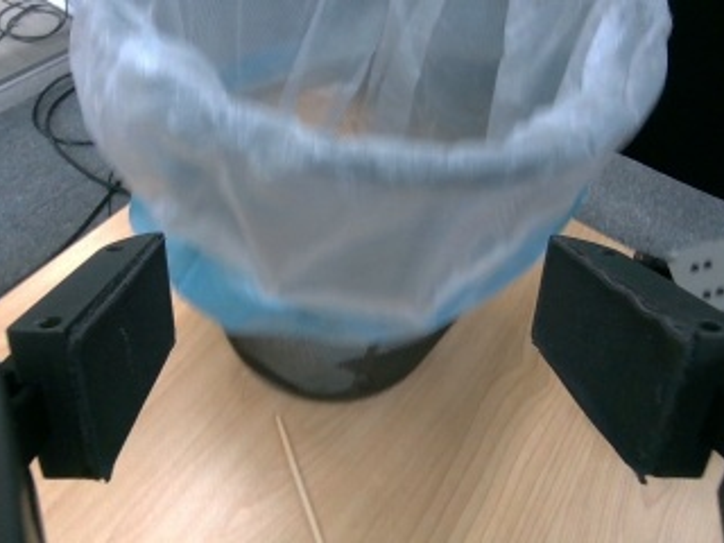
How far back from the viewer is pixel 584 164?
171mm

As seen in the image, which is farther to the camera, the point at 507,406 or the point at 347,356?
the point at 507,406

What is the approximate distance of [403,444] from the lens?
367mm

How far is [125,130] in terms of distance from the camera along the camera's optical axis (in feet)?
0.506

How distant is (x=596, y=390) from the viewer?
0.297 ft

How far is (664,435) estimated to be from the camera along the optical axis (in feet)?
0.250

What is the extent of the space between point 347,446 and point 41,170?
1339mm

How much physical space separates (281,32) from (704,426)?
0.363 metres

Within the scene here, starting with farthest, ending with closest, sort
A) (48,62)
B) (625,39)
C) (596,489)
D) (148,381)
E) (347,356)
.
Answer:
1. (48,62)
2. (596,489)
3. (347,356)
4. (625,39)
5. (148,381)

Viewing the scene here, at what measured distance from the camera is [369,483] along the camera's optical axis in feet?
1.143

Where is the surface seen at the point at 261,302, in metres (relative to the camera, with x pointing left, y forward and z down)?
(0.039, 0.189, 0.012)

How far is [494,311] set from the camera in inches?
17.44

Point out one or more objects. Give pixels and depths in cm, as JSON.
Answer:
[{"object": "stick", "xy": [299, 483], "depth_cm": 34.0}]

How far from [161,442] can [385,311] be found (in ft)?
0.779

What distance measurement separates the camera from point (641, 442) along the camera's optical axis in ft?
0.262

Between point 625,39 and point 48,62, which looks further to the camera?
point 48,62

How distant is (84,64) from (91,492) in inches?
11.17

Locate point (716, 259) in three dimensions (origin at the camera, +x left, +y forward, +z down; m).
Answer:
(-0.229, 0.335, -0.008)
